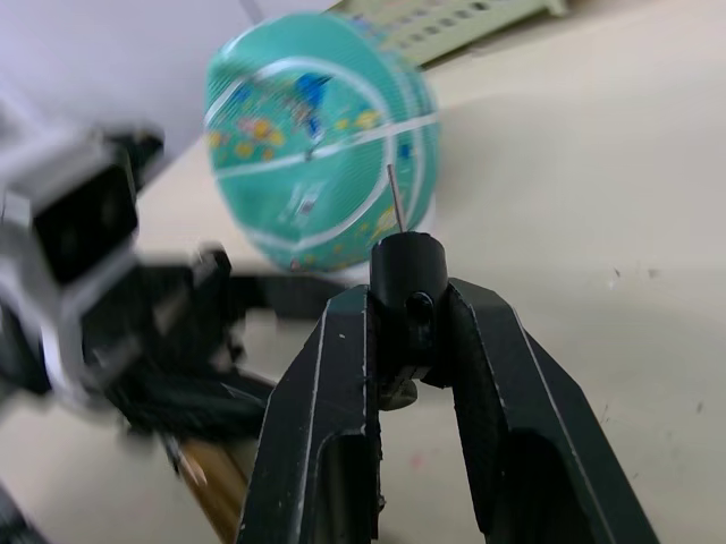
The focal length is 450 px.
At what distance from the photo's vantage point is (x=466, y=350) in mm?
79

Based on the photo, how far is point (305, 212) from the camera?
0.901ft

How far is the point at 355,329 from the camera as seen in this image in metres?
0.077

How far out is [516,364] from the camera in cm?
6.7

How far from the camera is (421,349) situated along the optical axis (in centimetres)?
8.6

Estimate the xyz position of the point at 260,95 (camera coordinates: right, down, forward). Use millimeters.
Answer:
(-63, -103, 263)

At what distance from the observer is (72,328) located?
160 millimetres

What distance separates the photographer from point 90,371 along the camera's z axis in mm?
162

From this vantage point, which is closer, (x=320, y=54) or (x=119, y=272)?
(x=119, y=272)

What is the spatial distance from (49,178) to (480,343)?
15.1cm

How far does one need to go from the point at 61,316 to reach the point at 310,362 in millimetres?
133

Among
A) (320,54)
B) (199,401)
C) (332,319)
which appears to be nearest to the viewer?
(332,319)

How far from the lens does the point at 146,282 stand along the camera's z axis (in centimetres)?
17.5

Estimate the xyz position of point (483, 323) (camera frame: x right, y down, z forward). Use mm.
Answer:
(20, 9, 76)

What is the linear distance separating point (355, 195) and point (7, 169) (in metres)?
0.156

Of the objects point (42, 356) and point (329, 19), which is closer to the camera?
point (42, 356)
